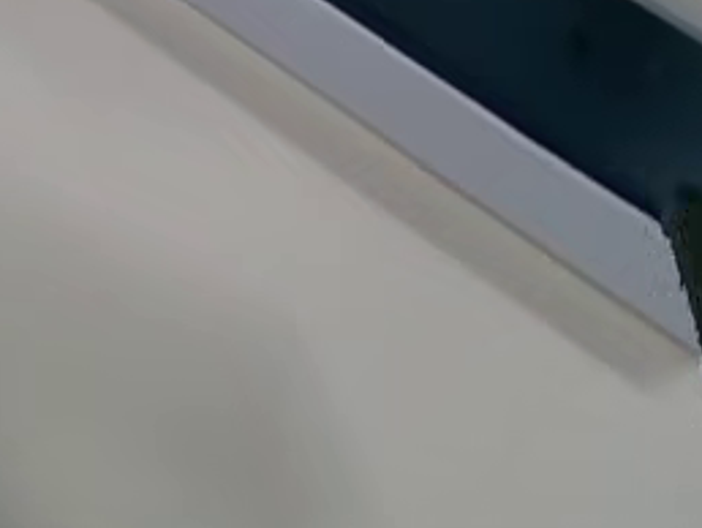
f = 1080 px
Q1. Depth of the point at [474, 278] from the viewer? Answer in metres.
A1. 0.228 metres.

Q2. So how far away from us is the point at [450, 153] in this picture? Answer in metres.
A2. 0.235 metres.

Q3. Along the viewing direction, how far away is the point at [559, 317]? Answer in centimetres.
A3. 23.2 centimetres.

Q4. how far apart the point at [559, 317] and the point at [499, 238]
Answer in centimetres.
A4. 2.1 centimetres.

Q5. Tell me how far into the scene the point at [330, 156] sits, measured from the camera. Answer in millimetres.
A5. 231 millimetres.

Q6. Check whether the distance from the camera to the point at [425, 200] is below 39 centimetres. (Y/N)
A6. Y.

